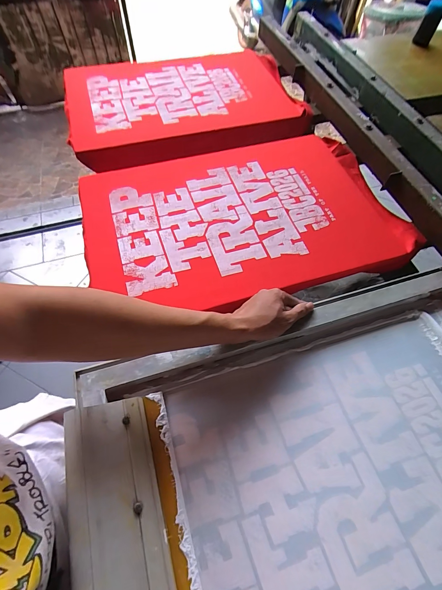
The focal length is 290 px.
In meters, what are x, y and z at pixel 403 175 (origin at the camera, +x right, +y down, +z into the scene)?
(0.392, -0.255, 0.617)

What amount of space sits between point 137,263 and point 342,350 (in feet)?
1.28

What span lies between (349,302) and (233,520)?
0.35 m

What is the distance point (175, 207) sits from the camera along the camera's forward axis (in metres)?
0.61

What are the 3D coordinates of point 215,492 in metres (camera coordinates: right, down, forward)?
(-0.007, 0.254, 0.371)

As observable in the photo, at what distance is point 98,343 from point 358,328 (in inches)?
15.89

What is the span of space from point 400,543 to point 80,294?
0.48m

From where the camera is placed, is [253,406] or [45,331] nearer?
[45,331]

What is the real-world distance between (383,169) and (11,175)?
2.33m

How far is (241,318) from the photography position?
0.40m

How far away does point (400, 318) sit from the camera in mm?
497

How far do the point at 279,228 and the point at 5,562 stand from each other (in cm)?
58.5

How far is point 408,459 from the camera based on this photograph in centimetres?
39.6

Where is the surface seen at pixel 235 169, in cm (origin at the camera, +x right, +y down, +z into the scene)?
(3.3, -29.2, 67.1)

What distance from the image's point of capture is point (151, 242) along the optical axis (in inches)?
22.25

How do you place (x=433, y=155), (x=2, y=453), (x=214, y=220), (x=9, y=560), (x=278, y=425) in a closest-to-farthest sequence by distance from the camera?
(x=9, y=560), (x=2, y=453), (x=278, y=425), (x=214, y=220), (x=433, y=155)

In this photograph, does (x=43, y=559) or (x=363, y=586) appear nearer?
(x=43, y=559)

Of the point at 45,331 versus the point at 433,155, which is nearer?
the point at 45,331

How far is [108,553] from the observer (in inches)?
11.80

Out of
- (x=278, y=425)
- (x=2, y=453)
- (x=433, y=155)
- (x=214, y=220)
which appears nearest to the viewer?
(x=2, y=453)

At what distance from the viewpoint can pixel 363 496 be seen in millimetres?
375

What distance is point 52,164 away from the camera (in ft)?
7.02

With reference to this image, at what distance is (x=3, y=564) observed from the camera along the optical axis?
245 millimetres
